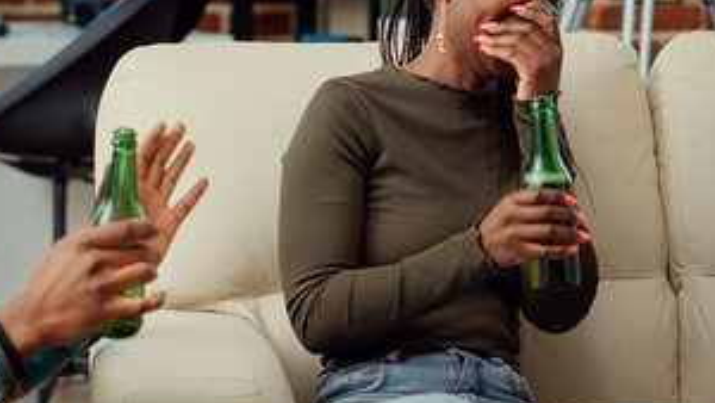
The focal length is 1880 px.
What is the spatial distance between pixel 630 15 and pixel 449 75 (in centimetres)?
158

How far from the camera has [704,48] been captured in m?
2.76

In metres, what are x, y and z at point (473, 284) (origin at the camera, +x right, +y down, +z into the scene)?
(0.14, 0.10, 2.23)

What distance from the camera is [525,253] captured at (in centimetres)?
217

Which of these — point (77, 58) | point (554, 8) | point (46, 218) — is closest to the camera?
point (554, 8)

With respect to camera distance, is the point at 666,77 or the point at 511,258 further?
the point at 666,77

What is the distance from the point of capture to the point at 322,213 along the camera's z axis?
2.32 metres

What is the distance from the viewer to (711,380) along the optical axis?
2636 millimetres

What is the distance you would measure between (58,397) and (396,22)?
2.21 metres

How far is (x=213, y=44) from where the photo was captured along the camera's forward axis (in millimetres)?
2718

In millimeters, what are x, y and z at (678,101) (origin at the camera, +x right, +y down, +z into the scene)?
(470, -147, 2735)

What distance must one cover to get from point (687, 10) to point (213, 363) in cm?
259

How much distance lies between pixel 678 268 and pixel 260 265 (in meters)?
0.61

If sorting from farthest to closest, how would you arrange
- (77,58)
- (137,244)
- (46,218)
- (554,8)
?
1. (46,218)
2. (77,58)
3. (554,8)
4. (137,244)

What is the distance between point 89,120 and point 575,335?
176 centimetres

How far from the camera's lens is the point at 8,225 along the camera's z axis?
4715mm

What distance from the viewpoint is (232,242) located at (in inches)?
101

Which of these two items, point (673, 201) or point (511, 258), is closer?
point (511, 258)

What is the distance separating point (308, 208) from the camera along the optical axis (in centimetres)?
232

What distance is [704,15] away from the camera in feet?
14.8

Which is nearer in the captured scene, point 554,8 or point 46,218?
point 554,8

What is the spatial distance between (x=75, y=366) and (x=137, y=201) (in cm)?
261

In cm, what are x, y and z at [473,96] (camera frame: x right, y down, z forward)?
(15, -14, 243)
